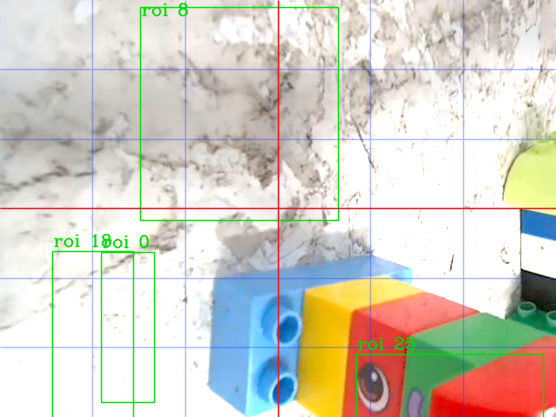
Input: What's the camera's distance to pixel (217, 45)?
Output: 149 mm.
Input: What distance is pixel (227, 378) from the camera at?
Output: 156 mm.
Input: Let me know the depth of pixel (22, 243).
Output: 132 mm.
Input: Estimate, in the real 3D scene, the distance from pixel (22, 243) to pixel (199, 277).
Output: 43 mm.
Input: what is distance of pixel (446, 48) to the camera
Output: 202 mm.
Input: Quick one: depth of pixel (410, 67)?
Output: 192 mm.
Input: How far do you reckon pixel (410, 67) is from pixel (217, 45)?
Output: 76 mm.
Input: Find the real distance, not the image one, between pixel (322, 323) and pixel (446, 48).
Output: 113 mm.
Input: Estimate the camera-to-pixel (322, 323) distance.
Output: 149 mm.
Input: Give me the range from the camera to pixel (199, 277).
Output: 158 mm.
